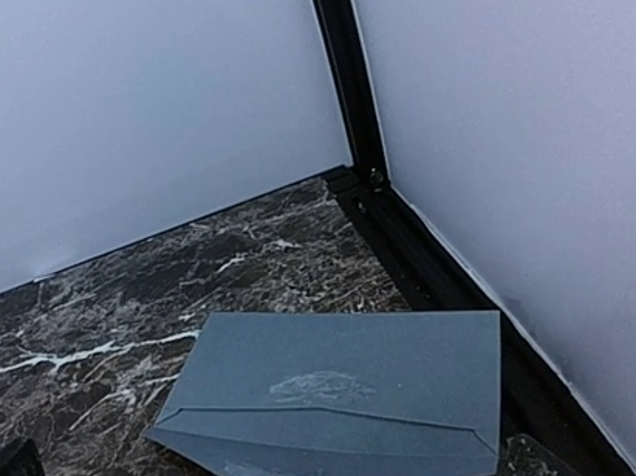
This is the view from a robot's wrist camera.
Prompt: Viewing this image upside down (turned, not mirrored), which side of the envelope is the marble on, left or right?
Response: right

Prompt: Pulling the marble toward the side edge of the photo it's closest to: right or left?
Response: left

